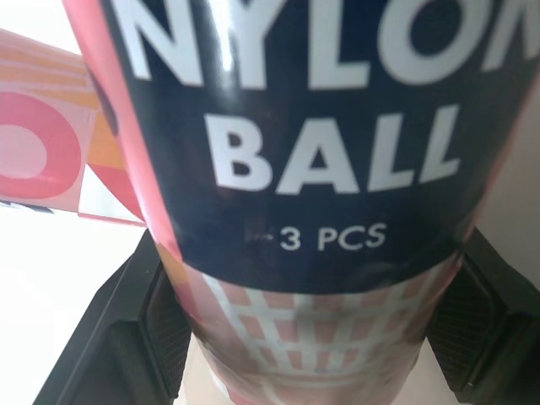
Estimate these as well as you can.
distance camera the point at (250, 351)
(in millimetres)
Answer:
I'd estimate 61 mm.
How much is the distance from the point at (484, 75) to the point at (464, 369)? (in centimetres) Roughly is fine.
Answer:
About 5 cm apart.
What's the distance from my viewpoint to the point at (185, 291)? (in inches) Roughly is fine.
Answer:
2 in.
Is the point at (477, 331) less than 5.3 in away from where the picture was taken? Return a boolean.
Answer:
True
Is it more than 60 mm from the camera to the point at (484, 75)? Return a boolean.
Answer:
False
